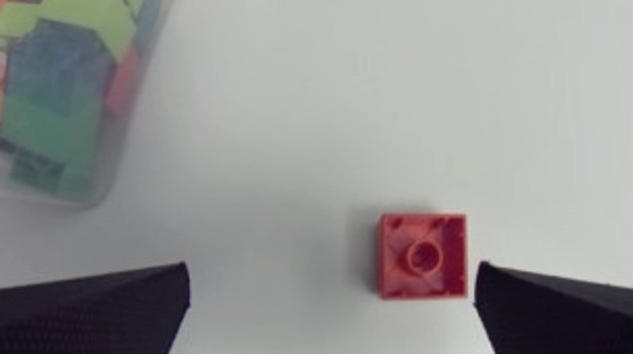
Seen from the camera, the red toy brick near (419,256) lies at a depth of 16.9 cm.
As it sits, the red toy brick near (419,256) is 2.9 cm tall.
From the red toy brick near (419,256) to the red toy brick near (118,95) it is 14.2 cm.
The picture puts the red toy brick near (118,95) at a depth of 18.8 cm.
